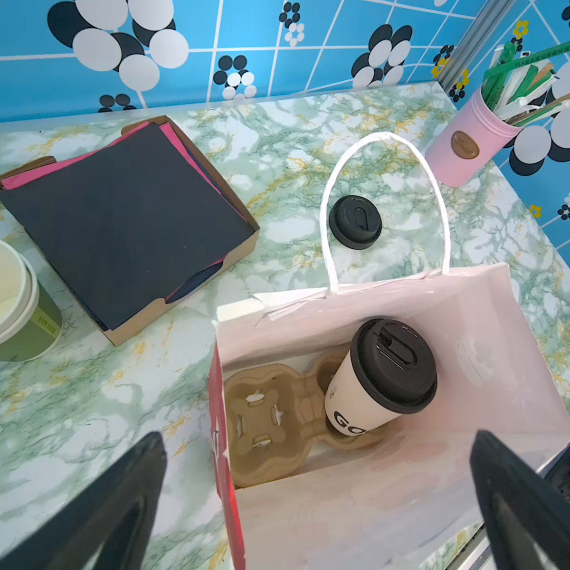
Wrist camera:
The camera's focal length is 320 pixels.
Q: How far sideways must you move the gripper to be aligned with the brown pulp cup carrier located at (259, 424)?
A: left: 5.4 cm
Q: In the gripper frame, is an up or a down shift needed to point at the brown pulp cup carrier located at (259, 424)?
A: down
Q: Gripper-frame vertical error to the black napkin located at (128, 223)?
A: down: 3.8 cm
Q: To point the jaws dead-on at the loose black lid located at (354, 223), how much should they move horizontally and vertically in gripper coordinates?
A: right: 6.6 cm, down: 7.6 cm
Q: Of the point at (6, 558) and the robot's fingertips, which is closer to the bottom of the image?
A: the point at (6, 558)
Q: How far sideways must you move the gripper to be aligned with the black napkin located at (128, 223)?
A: left: 21.8 cm
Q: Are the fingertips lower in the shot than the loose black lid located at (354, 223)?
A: yes
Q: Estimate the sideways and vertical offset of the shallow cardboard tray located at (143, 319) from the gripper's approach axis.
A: left: 19.2 cm, down: 12.6 cm
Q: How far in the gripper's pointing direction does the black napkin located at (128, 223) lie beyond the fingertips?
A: 29.7 cm
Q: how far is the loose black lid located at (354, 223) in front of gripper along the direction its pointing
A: 40.3 cm
